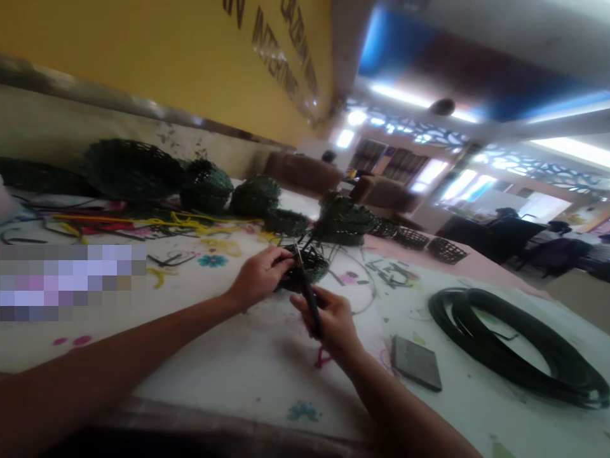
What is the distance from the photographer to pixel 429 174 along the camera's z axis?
581.4 centimetres

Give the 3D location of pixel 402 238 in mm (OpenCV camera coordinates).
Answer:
(483, 65, 959)

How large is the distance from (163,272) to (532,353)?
87.2 cm

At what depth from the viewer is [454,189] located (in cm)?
595.6

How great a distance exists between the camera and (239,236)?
60.6 cm

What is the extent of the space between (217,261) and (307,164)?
1.515 meters

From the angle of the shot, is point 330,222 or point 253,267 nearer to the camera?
point 253,267

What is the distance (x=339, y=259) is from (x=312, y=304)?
37.8cm

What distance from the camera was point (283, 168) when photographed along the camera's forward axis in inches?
70.65

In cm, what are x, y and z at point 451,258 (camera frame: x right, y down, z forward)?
(65.0, 17.5, 84.7)

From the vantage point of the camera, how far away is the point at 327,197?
64.1cm

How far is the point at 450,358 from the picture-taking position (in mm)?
355

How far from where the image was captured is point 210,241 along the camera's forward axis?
546mm

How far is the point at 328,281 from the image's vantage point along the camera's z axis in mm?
502

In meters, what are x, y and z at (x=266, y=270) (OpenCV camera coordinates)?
(-0.055, 0.080, 0.288)

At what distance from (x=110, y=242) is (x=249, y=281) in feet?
1.269

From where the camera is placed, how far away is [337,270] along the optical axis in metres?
0.566

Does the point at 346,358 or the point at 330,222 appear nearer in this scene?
the point at 346,358

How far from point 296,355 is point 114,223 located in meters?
0.579

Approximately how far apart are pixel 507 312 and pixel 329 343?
24.80 inches
